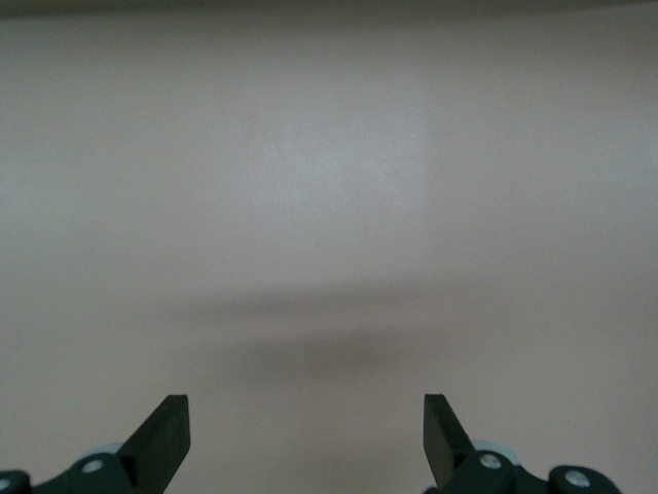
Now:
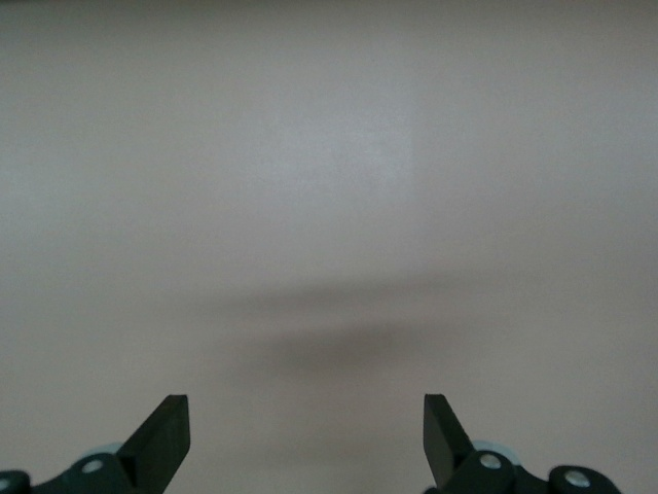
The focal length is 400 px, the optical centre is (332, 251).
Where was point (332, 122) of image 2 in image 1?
[346, 151]
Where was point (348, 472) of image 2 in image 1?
out of view
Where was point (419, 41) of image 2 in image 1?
[435, 76]
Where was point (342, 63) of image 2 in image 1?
[358, 93]
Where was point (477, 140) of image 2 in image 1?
[488, 174]
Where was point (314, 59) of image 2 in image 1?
[330, 88]
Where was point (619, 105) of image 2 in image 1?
[624, 145]
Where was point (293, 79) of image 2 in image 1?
[309, 107]
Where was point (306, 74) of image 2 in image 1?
[322, 103]
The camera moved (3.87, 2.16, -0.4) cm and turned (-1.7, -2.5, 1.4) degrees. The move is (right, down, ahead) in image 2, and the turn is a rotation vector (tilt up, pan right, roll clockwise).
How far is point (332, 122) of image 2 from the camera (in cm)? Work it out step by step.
In image 1: (346, 151)
Lens distortion: small
Corrected for the turn = (346, 151) rotated by (1.7, 2.5, -1.4) degrees = (361, 138)
Disparity in x = 361 - 332 = 29 px
Pixels from centre = 361 - 332 = 29 px
Depth = (focal length * move right - pixels from centre * move ahead) / disparity = (400 * 3.87 - 29 * (-0.4)) / 29 = (1548 - (-11.6)) / 29 = 1559.6 / 29 = 53.8 cm
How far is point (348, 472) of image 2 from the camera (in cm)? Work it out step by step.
In image 1: out of view, so can't triangulate
Depth: about 58.7 cm
